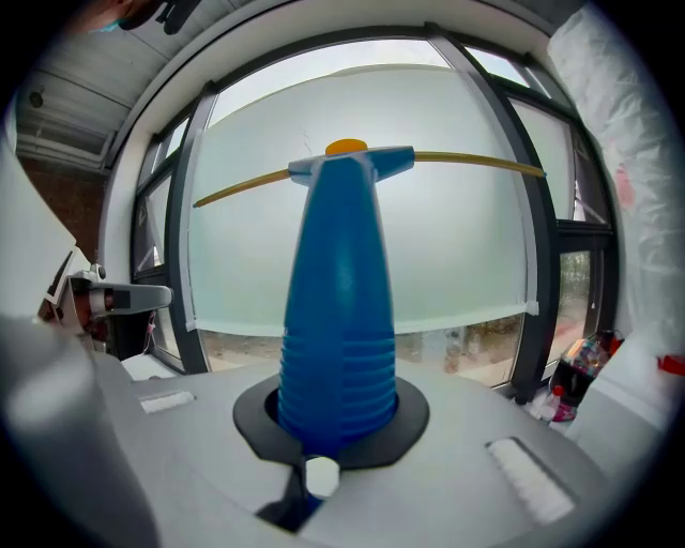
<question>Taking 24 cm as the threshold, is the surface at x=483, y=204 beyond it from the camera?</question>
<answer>yep</answer>
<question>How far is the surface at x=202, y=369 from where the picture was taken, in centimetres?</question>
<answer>69.0 cm</answer>
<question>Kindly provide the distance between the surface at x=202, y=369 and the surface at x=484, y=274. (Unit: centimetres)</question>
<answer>144.9 cm</answer>
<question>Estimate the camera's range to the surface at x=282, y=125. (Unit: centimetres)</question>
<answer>57.4 cm</answer>
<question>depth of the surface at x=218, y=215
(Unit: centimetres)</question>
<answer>65.0 cm</answer>
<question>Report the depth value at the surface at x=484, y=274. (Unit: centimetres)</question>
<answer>45.8 cm</answer>
